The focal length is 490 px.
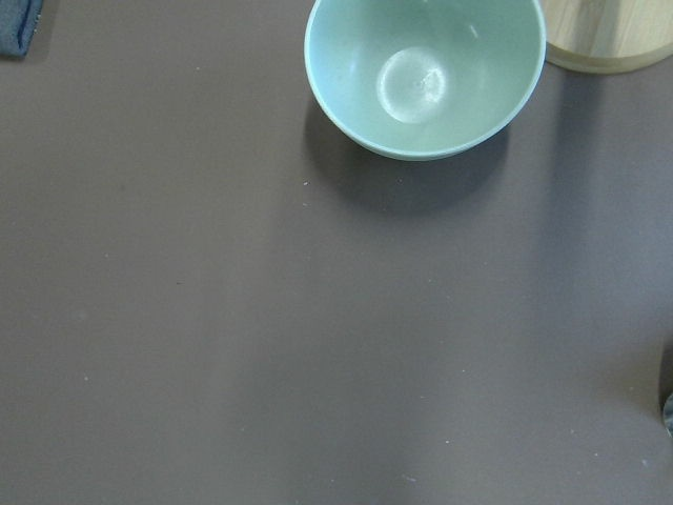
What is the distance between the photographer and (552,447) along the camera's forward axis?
294 millimetres

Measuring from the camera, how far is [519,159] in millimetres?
316

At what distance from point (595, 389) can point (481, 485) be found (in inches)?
3.57

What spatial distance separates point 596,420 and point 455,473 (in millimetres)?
91

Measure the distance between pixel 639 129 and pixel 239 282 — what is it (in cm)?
27.8

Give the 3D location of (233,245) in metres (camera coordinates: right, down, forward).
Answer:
(-0.071, -0.004, 0.331)

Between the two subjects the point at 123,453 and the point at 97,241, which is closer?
the point at 123,453

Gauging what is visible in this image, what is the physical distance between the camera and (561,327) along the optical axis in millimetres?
301

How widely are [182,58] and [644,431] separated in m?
0.390

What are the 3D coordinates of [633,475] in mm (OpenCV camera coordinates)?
(175, 133, 287)

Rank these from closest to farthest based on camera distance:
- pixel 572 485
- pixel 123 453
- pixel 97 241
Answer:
pixel 572 485 → pixel 123 453 → pixel 97 241

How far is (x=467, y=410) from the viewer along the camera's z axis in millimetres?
302

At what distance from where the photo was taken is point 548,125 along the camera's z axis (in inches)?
12.46

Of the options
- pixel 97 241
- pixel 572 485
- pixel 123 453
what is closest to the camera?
pixel 572 485

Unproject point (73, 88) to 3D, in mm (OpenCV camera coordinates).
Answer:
(-196, -120, 359)

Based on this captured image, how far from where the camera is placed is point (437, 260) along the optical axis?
31.4 cm

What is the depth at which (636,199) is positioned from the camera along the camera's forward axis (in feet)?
0.999

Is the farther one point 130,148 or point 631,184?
point 130,148

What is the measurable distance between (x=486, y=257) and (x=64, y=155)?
1.005 ft

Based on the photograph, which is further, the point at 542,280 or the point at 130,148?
the point at 130,148

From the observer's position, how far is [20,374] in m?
0.337

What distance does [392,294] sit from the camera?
1.034 feet

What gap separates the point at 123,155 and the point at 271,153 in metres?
0.109
